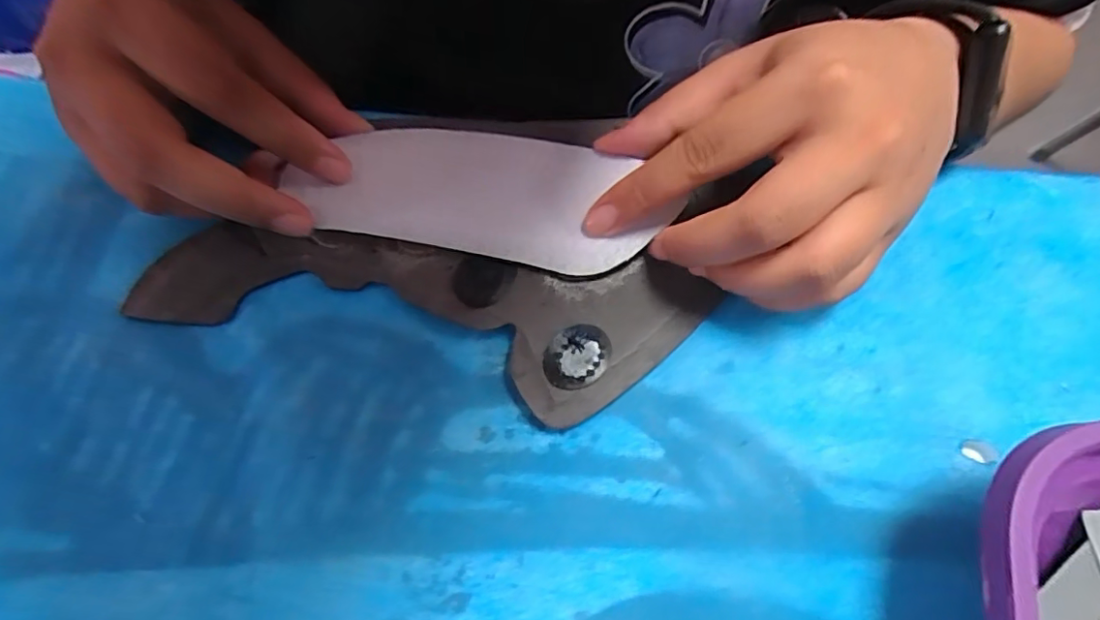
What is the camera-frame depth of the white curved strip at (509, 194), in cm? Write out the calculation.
Opposite edges: (284, 169), (653, 238)
Physical size across the view ~ 13.7 cm
Apparent size = sqrt((653 - 284)**2 + (238 - 169)**2) = 375 px
Focal length ~ 550 px
Distance from the camera = focal length * physical size / apparent size = 550 * 13.7 / 375 = 20.1 cm
